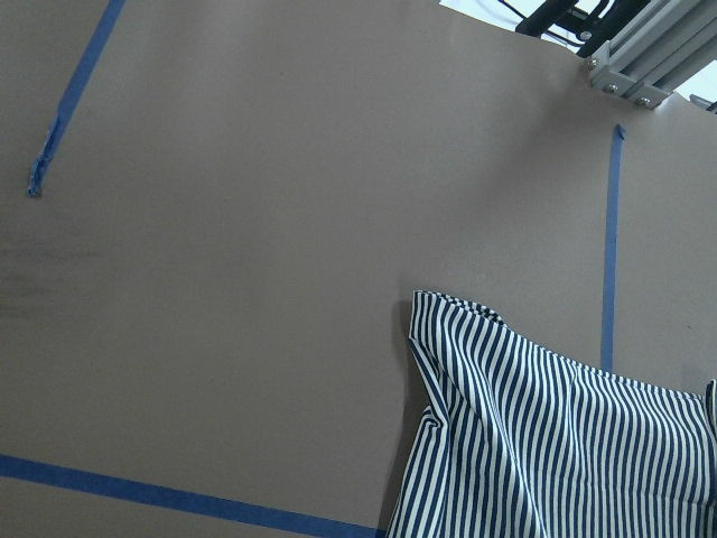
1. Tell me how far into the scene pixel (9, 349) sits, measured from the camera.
I'd estimate 28 centimeters.
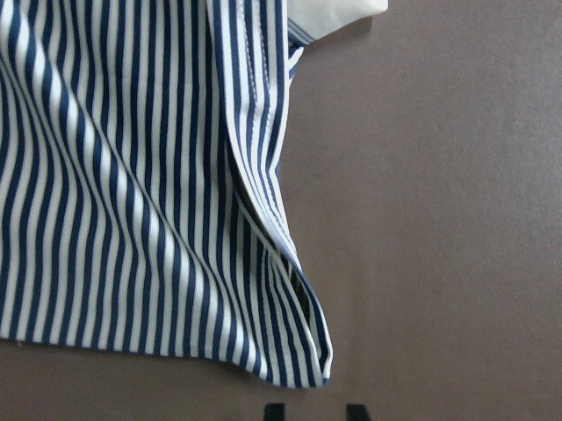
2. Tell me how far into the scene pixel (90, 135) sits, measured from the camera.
I'd estimate 16 centimeters.
